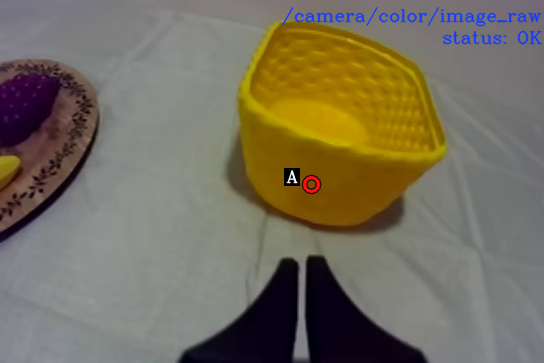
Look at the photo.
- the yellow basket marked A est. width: 16.3cm
